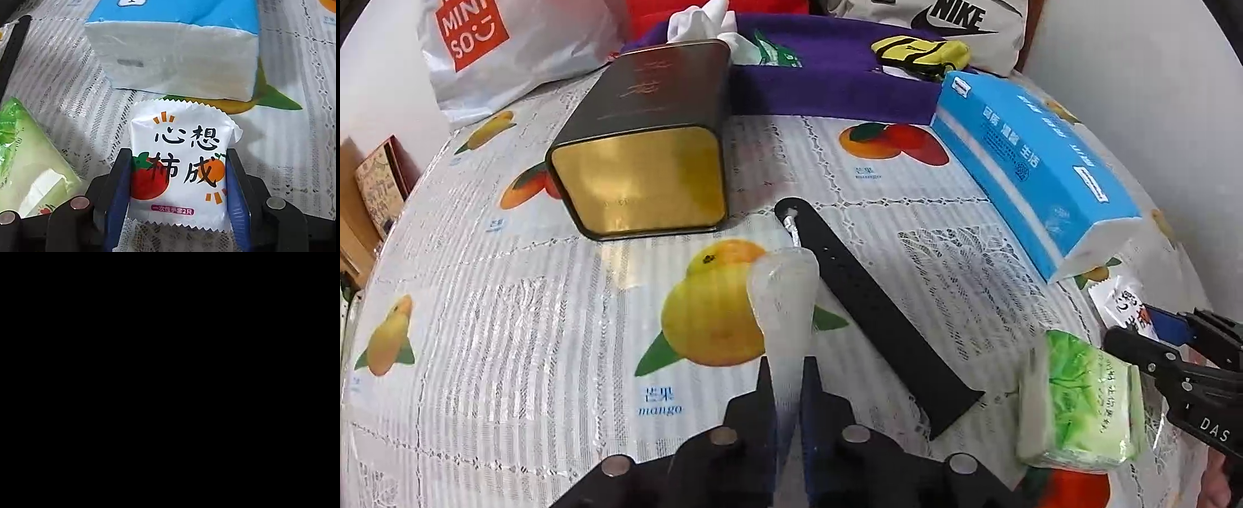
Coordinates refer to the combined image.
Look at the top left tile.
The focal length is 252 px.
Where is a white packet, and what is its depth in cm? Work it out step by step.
Pixel: (183, 161)
Endpoints: (134, 160), (225, 167)
Span in pixels = √((225 - 134)² + (167 - 160)²) = 91 px
Actual span ≈ 4.2 cm
Distance from the camera = focal length · actual span / span in pixels = 252 · 4.2 / 91 = 11.6 cm
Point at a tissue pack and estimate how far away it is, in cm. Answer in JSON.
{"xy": [177, 26], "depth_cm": 11.0}
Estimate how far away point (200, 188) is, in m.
0.102
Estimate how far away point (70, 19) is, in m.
0.212
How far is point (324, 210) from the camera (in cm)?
10.2
